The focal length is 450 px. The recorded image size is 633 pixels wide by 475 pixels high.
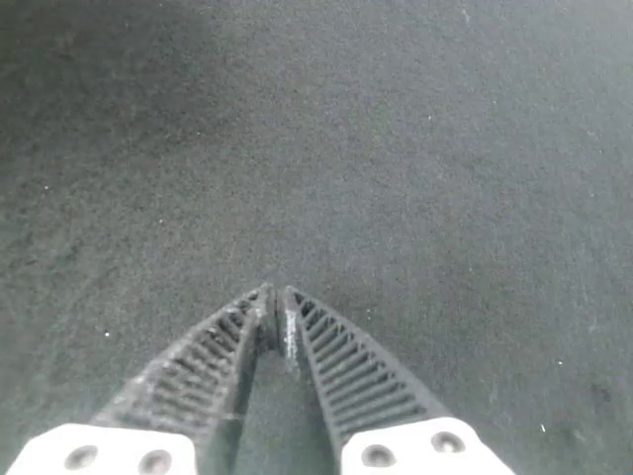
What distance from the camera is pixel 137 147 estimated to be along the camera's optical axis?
183 mm

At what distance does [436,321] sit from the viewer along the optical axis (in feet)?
0.621

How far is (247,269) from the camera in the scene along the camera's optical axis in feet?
0.578

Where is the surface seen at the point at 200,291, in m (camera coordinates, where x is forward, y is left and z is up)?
(0.168, 0.042, -0.022)

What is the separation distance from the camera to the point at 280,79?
0.216m

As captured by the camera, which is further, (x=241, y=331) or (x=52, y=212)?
(x=52, y=212)

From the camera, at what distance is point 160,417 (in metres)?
0.085

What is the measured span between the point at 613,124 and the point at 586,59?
0.048m

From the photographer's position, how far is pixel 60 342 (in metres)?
0.150

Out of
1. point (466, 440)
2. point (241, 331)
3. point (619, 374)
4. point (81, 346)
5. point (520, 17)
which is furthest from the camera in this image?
point (520, 17)

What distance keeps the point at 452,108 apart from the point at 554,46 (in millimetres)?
101

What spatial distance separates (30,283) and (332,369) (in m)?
0.114

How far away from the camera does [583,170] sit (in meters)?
0.246

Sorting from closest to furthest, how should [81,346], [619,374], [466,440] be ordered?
[466,440]
[81,346]
[619,374]

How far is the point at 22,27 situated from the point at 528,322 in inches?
9.97

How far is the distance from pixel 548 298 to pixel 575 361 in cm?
2.9

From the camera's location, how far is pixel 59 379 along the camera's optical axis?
0.480 ft

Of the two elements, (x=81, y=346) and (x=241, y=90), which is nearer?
(x=81, y=346)

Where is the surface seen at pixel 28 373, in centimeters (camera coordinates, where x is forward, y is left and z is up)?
(14.4, 9.1, -4.5)

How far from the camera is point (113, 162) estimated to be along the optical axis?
17.8cm

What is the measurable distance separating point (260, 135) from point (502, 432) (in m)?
0.159

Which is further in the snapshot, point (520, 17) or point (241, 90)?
point (520, 17)

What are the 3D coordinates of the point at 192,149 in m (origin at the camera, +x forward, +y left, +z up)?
(0.189, 0.050, 0.034)
